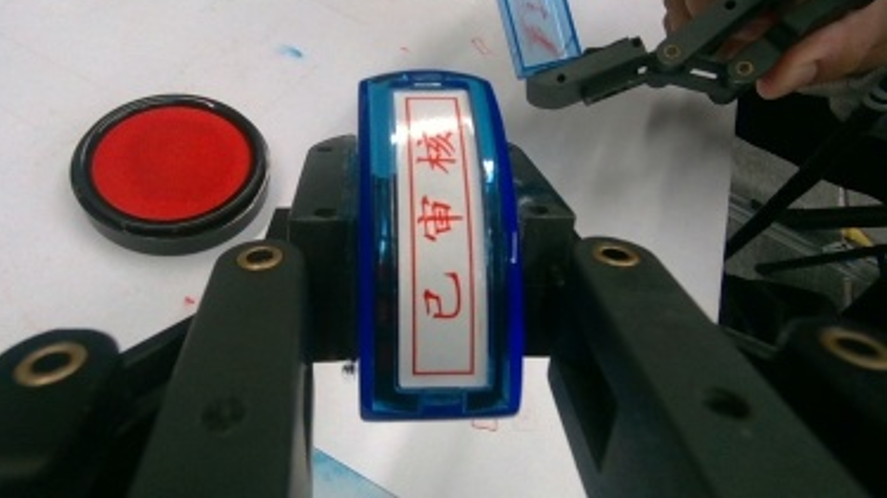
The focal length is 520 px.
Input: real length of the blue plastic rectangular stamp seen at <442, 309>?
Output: 6.0 cm
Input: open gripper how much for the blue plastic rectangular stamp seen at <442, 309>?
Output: 2.4 cm
